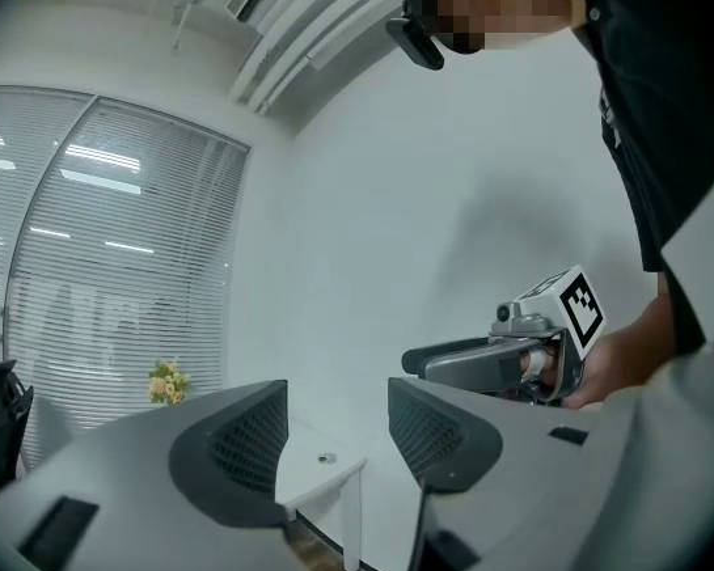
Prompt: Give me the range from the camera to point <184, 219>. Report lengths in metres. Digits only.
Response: 0.770

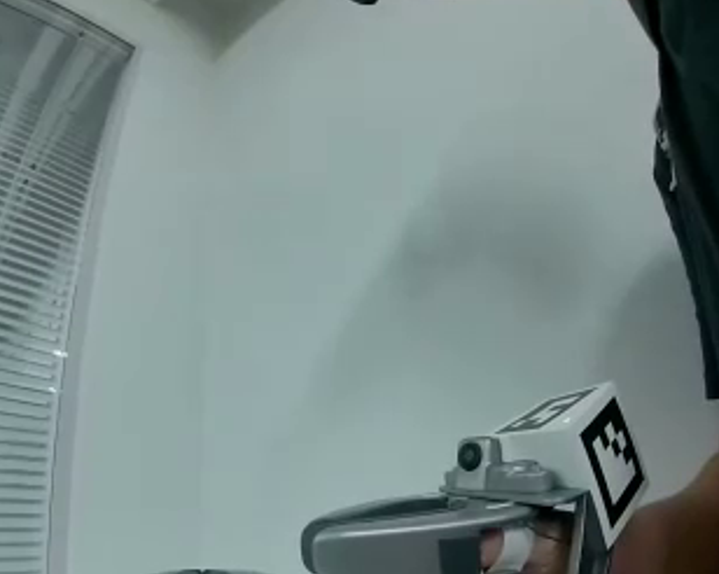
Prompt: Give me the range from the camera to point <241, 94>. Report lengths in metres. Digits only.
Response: 1.049

